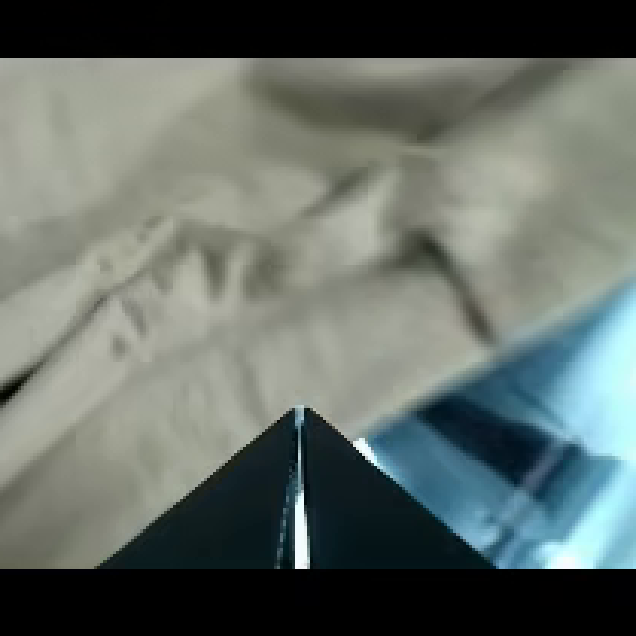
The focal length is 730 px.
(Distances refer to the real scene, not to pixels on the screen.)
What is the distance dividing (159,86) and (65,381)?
0.11m

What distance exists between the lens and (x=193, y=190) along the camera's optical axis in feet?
0.90

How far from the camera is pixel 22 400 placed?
0.25m

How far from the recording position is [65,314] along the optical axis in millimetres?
250

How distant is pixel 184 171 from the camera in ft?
0.89

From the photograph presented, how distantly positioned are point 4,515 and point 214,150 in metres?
0.15

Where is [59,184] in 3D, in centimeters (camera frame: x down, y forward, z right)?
(-4.5, 24.1, -8.6)

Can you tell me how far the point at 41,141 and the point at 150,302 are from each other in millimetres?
68

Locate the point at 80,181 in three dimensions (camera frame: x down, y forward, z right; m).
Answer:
(-0.046, 0.245, -0.080)

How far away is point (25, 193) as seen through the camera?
235 millimetres

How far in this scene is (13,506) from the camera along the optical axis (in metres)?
0.25

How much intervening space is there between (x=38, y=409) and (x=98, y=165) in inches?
3.41

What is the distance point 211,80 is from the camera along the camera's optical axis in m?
0.27

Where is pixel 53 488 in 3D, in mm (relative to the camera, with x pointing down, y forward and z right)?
(61, 258, -94)

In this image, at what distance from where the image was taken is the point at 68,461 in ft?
0.85

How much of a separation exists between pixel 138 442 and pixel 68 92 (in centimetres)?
12.8

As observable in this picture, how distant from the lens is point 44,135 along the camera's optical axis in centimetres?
23.6

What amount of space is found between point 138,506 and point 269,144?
15.1cm
